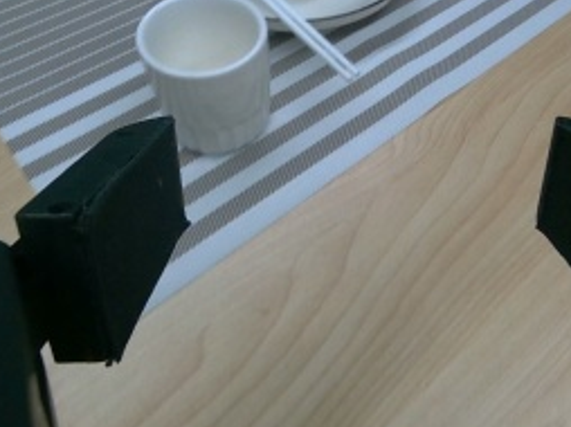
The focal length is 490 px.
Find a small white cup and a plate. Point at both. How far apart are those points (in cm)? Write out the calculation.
Small white cup: at (201, 30), depth ≈ 27.6 cm
Plate: at (324, 3), depth ≈ 35.6 cm
Offset across the image ≈ 8.0 cm
Depth offset = 35.6 - 27.6 = 8.0 cm
Straight-line distance = √(offset across the image² + depth offset²) = √(8.0² + 8.0²) = 11.3 cm
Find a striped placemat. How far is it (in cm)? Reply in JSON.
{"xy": [37, 23], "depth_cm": 33.6}
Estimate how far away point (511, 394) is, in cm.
21.9
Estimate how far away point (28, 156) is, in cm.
27.5
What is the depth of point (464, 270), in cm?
25.1
